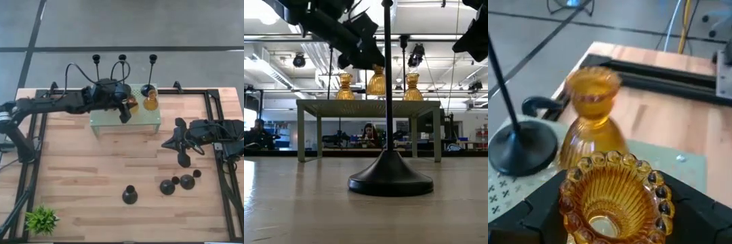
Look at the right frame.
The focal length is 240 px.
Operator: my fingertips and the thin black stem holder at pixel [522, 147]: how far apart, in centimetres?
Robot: 13.6
